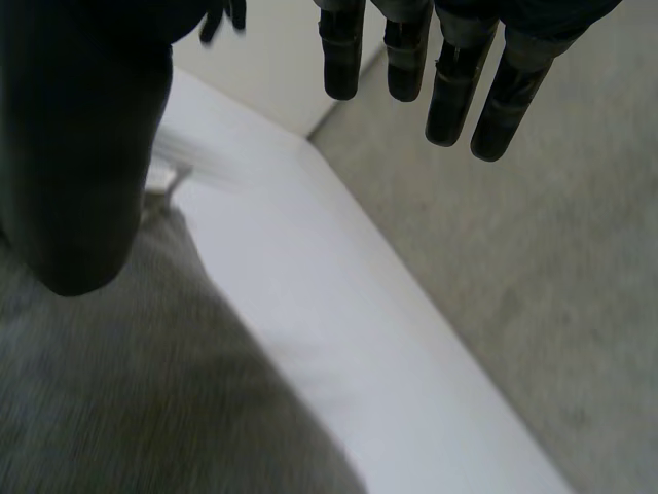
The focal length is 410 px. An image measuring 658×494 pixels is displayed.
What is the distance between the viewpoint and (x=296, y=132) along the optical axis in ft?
3.173

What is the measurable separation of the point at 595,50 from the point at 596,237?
0.302 metres

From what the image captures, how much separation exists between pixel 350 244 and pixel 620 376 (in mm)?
424

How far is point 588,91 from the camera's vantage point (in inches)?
25.06

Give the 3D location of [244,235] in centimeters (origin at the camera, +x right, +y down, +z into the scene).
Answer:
(-9.3, -1.0, 46.7)

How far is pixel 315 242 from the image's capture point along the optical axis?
57.9 cm

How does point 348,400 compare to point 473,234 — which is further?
point 473,234

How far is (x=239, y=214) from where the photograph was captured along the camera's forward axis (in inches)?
19.51

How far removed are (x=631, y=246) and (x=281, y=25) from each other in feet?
2.269

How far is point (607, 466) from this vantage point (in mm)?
545

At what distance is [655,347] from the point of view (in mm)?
535

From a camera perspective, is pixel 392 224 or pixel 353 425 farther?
pixel 392 224

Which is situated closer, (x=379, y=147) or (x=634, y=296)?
(x=634, y=296)

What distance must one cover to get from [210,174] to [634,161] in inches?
23.69

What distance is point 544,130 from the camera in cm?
66.8

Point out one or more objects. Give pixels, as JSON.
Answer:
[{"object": "towel", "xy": [124, 391]}]

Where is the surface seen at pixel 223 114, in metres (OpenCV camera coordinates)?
(-0.178, -0.225, 0.708)

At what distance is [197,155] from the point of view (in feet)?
1.747
